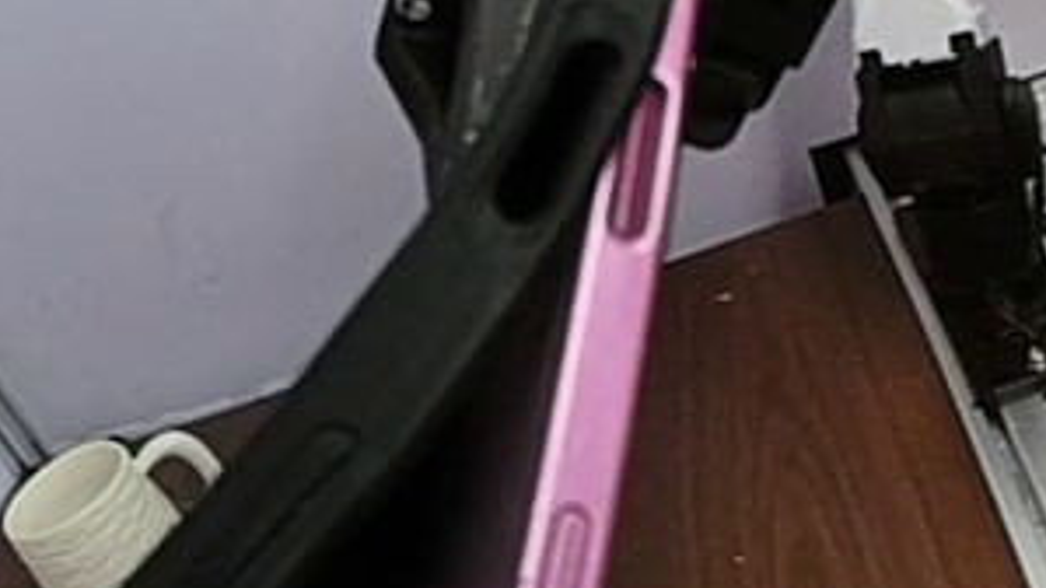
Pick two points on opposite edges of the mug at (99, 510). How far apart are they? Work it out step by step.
Physical span ≈ 12.4 cm
Edge pixels: (34, 576), (178, 432)
Apparent span = √((178 - 34)² + (576 - 432)²) = 204 px
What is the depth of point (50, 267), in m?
0.929
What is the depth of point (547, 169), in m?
0.101
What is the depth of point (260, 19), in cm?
79.7
